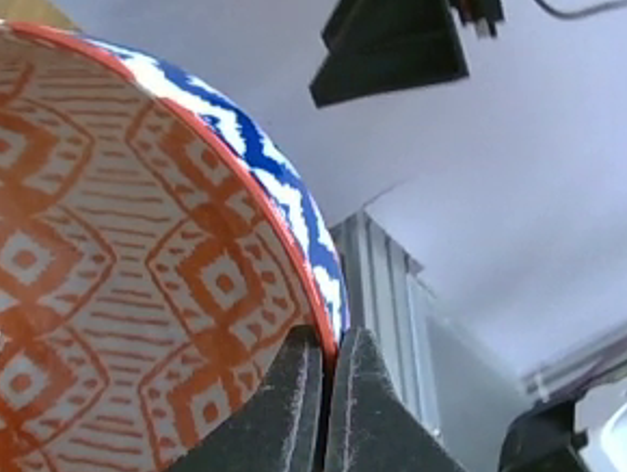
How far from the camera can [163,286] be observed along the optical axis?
183 mm

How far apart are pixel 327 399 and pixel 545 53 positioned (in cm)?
61.0

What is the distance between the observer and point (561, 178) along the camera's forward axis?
2.461 feet

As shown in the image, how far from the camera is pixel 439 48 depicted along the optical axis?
39.7 centimetres

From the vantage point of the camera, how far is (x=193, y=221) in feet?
0.571

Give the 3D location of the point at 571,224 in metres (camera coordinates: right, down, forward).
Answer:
(0.244, -0.011, 0.783)

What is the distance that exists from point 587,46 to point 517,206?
0.168m

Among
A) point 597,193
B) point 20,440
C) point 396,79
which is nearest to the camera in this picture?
point 20,440

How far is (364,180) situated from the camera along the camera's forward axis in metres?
0.762

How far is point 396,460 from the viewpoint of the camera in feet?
0.284

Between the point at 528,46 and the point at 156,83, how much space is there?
583 mm

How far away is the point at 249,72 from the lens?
691mm

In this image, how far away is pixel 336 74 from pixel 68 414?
0.265m

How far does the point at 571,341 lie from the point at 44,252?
784 millimetres

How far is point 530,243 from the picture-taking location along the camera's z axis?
0.802 m

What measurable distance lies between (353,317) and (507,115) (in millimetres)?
214

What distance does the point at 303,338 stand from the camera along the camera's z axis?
0.135m

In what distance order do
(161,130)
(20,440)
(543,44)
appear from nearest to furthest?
1. (161,130)
2. (20,440)
3. (543,44)

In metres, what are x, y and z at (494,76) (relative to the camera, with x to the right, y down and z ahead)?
(0.149, -0.130, 0.687)

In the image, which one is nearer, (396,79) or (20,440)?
(20,440)

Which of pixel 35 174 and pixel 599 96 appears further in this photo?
pixel 599 96

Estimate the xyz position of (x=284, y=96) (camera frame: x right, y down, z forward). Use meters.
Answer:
(-0.023, -0.115, 0.703)

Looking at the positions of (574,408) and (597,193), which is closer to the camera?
(574,408)
